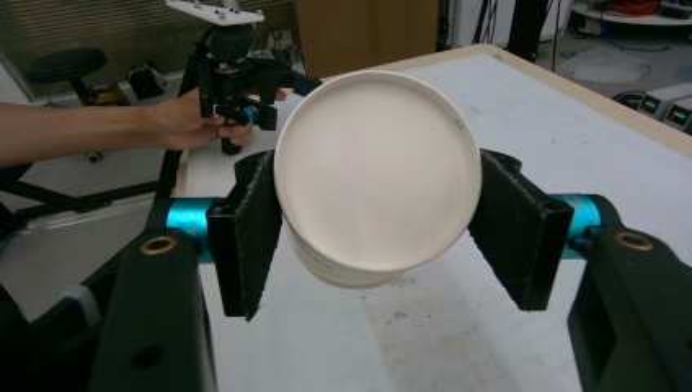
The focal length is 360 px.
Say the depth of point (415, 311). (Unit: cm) I'd estimate 25.9 cm.
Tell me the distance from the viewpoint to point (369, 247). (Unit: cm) I'd estimate 9.1 cm.
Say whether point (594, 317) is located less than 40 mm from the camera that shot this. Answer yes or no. no
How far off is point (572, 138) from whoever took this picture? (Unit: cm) Looks like 40.1 cm.
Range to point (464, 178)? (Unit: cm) Estimated at 9.6 cm.
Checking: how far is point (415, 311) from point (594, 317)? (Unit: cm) My estimate is 20.0 cm.
